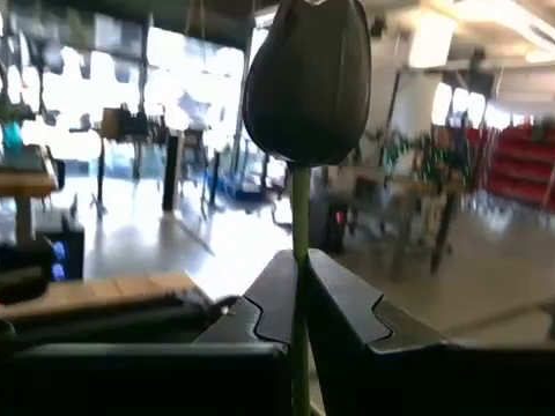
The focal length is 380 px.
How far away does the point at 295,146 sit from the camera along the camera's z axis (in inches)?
3.85

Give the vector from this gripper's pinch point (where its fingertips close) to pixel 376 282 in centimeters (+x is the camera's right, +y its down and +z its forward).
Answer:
(78.6, 58.2, 294.2)

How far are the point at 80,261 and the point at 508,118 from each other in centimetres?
552.2

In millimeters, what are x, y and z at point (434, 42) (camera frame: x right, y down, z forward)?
(1989, -2108, 4770)

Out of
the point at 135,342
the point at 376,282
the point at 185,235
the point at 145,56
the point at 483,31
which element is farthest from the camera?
the point at 483,31

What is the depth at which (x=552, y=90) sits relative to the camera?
4905 mm

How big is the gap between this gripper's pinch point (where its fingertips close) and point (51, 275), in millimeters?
333

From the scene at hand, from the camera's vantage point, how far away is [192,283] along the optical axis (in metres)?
0.669

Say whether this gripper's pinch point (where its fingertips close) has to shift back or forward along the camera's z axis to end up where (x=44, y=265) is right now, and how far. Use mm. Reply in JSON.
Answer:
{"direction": "forward", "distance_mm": 236}

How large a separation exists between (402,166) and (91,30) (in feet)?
11.454

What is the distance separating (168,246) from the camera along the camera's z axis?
10.348 ft

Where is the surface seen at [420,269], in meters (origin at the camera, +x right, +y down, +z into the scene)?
(1.296, 0.561, 3.445)

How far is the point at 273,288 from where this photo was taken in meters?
0.079

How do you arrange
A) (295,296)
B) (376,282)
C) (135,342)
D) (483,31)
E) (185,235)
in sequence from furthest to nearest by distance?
(483,31), (185,235), (376,282), (135,342), (295,296)

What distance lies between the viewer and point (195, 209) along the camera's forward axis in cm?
430.0

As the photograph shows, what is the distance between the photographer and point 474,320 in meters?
2.627

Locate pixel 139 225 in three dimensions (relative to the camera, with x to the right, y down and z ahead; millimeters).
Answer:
(-1304, 168, 3526)

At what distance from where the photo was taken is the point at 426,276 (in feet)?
10.840

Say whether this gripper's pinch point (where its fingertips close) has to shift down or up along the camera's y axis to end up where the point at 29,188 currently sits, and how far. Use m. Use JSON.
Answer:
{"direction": "up", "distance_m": 0.082}

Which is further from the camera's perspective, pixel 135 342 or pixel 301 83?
pixel 135 342

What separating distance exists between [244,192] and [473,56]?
355.5 cm

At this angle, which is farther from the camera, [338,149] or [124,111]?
[124,111]

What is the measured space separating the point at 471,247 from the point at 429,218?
1.209 metres

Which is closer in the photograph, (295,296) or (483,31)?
(295,296)

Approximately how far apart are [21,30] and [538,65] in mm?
6107

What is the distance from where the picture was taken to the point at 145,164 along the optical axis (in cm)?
415.5

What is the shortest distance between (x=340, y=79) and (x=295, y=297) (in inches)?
2.11
